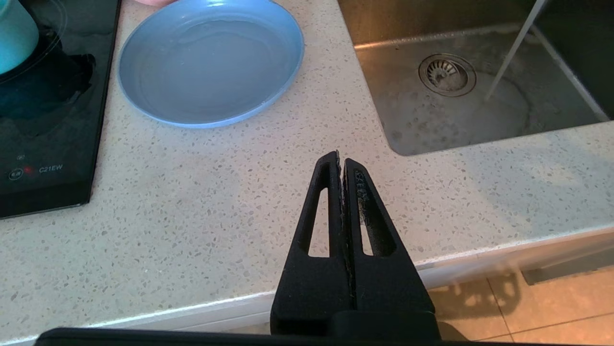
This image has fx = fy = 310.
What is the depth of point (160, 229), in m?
0.27
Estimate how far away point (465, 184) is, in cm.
28.0
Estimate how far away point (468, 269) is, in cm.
29.5
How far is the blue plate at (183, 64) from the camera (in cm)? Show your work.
Physical size ≈ 20.2 cm
Edge pixels: (117, 64), (301, 64)
Apparent size = 301 − 117 = 184 px
Distance = focal length × physical size / apparent size = 310 × 20.2 / 184 = 34.0 cm
